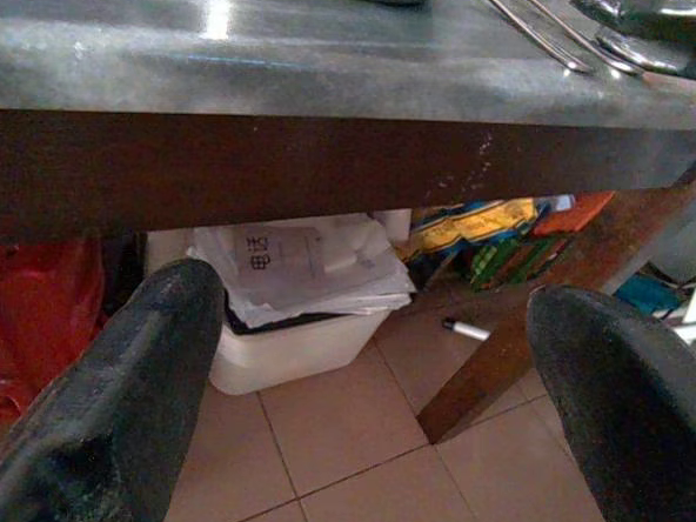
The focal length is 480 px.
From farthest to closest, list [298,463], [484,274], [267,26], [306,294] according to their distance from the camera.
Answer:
[484,274], [298,463], [306,294], [267,26]

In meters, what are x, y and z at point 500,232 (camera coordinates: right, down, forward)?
(0.277, -0.052, 0.868)

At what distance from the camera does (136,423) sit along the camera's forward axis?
0.202ft

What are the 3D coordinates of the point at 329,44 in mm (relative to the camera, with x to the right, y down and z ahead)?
(-6, -68, 149)

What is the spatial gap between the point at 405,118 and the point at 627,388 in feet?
0.398

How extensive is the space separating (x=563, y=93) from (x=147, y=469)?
0.210 metres

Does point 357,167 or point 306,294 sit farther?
point 306,294

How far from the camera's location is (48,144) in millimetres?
132

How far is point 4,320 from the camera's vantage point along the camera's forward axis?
1.079 feet

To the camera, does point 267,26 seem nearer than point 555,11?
Yes

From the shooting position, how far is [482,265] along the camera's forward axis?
1.080m

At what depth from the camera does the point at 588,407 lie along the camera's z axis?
7.9 cm

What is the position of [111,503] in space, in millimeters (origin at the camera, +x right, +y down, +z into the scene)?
(-30, 30, 58)

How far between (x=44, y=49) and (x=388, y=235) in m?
0.760

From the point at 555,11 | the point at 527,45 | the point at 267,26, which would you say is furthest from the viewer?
the point at 555,11

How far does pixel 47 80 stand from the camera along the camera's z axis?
105 mm

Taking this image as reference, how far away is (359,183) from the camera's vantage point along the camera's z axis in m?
0.217

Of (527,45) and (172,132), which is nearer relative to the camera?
(172,132)

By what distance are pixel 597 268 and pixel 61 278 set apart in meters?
0.561

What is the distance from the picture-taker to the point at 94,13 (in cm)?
11.5

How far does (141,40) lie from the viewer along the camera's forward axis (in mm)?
114

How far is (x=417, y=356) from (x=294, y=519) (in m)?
0.414

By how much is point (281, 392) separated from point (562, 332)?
2.592 ft
